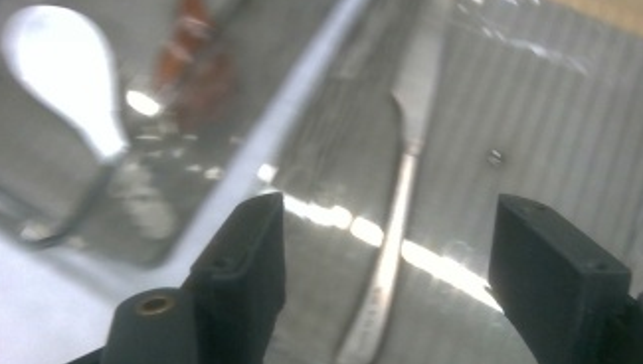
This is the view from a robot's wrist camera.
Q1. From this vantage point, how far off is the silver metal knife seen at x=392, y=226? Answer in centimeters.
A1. 20.9 cm

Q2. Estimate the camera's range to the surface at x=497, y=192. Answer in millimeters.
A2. 211 mm

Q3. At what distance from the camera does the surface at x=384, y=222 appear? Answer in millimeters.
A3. 210 mm

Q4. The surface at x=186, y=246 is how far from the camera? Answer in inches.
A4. 8.4 in

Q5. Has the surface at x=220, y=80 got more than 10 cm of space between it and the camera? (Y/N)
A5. Y

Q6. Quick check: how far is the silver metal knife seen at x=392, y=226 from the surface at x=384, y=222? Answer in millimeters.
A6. 4 mm

